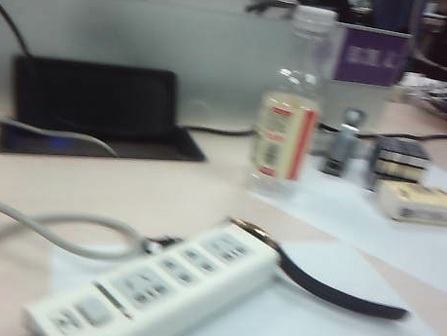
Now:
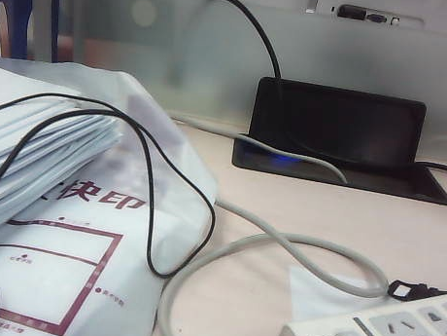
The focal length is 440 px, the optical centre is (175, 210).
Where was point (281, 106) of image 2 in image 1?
[41, 85]
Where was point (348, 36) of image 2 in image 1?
[92, 10]
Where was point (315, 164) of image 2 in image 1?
[81, 140]
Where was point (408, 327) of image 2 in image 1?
[145, 280]
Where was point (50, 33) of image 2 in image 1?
out of view
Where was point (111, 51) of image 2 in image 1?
out of view
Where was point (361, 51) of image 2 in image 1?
[108, 25]
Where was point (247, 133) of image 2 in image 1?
[13, 117]
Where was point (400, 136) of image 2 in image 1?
[159, 105]
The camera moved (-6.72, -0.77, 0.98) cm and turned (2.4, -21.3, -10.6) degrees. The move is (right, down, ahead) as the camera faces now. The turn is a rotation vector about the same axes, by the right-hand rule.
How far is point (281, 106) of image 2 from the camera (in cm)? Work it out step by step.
Same point in image 1: (41, 85)
Lens distortion: small
With the camera's turn undone = (41, 85) rotated by (-2.4, 21.3, 10.6) degrees = (231, 102)
Shift in x = 231 - 281 = -50 px
Pixels from centre = 231 - 175 = 56 px
Depth = (focal length * move right - pixels from centre * move ahead) / shift = (440 * (-6.72) - 56 * 0.98) / (-50) = (-2956.8 - 54.88) / (-50) = -3011.68 / (-50) = 60.2 cm
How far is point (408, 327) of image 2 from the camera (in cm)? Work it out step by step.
Same point in image 1: (145, 280)
Lens distortion: small
With the camera's turn undone = (145, 280) rotated by (-2.4, 21.3, 10.6) degrees = (297, 311)
Shift in x = 297 - 408 = -111 px
Pixels from centre = 297 - 175 = 122 px
Depth = (focal length * move right - pixels from centre * move ahead) / shift = (440 * (-6.72) - 122 * 0.98) / (-111) = (-2956.8 - 119.56) / (-111) = -3076.36 / (-111) = 27.7 cm
